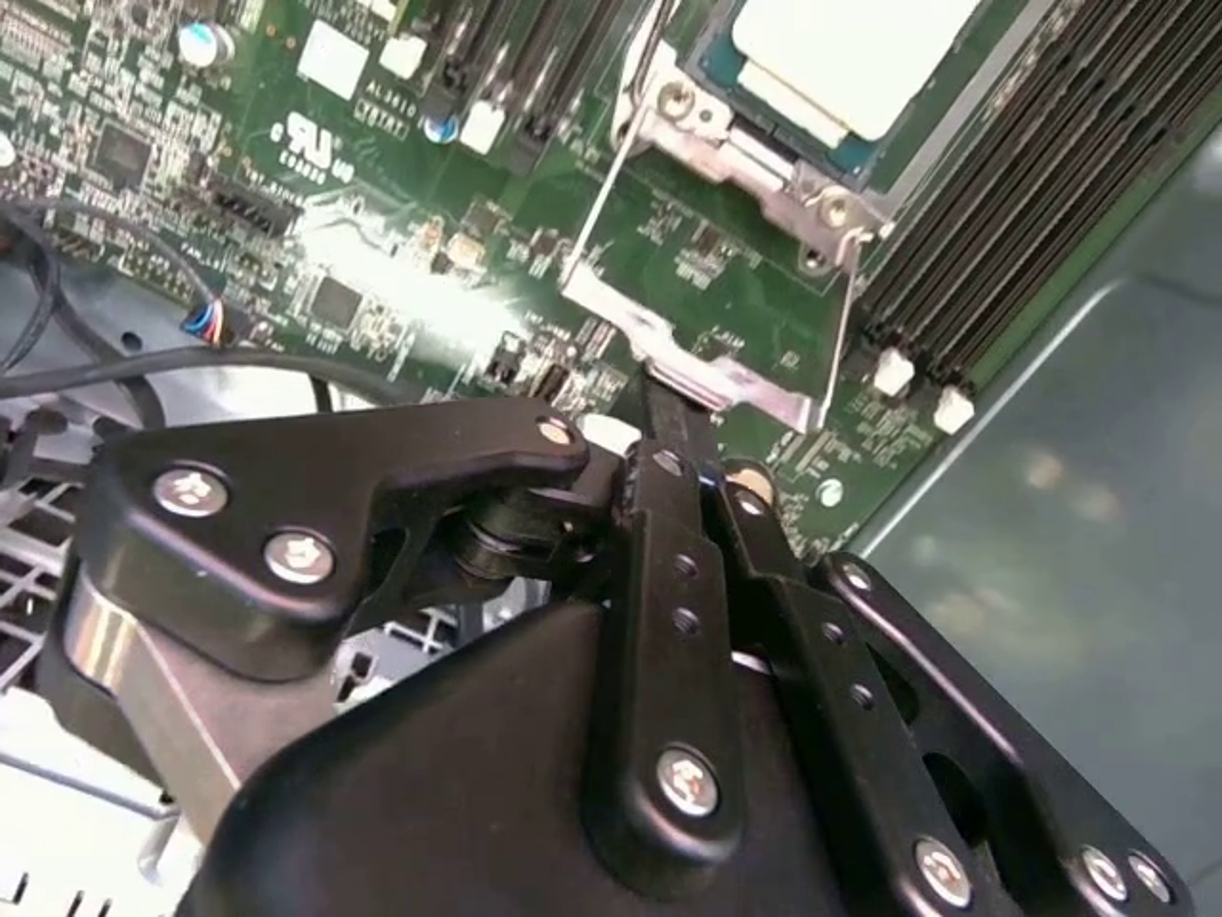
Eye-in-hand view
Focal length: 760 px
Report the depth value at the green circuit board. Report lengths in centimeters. ~19.6 cm
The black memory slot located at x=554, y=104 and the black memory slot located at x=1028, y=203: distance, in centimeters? ~12.1 cm
